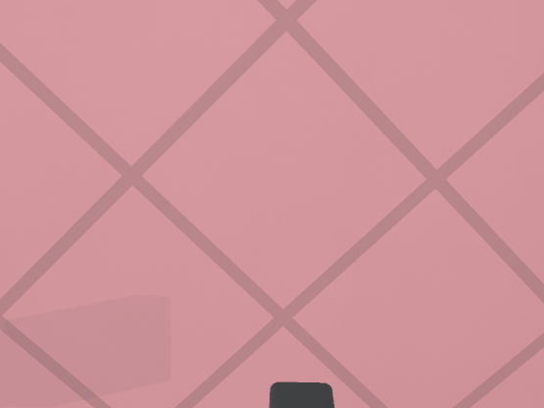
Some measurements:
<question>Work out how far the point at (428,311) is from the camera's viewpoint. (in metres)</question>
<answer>0.16 metres.</answer>
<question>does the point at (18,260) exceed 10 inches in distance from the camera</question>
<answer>No.</answer>
